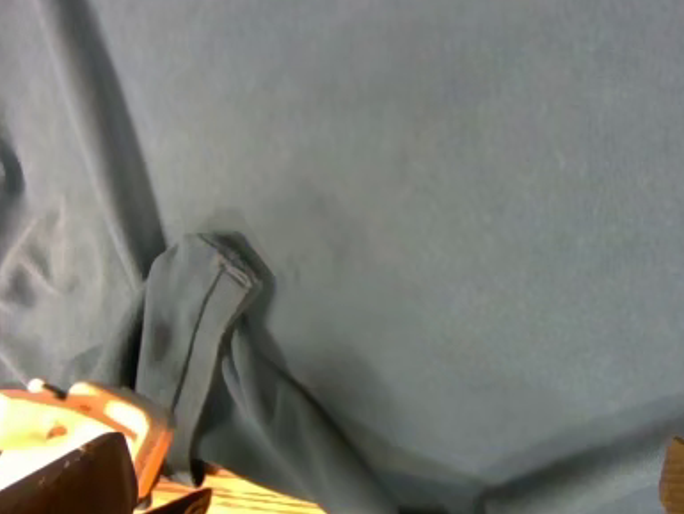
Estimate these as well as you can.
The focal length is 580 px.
Operator: Depth reading at the surface at 485,305? A rough figure will do. Answer in a sentence.
Robot: That's 11 inches.
Operator: Which one is deeper in the image, the surface at 249,285 or the surface at 70,321? Answer in a sentence.
Robot: I'd go with the surface at 70,321.
Operator: Tell me how far into the scene the surface at 150,385 sits, measured from the camera. A rough figure will do. Answer in a sentence.
Robot: The camera is 14 inches from the surface at 150,385.
Operator: Quick one: depth of the surface at 54,477? A rough figure will do. Tell me briefly.
Robot: Roughly 3 inches from the viewpoint.
Operator: Not the pixel distance, the real one: how far is the surface at 347,169 from the surface at 249,285? A rough figure will do. Tell me briefly.
Robot: ~3 inches
Operator: Give me the range from the camera to the surface at 347,169. A rough figure will do. Answer in a sentence.
Robot: I'd say 12 inches.
Operator: From the camera, how far is the surface at 509,208? A rough figure will do. Tell me briefly.
Robot: Around 10 inches.
Operator: Distance of the surface at 509,208 relative to the surface at 70,321? A rough figure will do. Tell me briefly.
Robot: Looks like 12 inches.
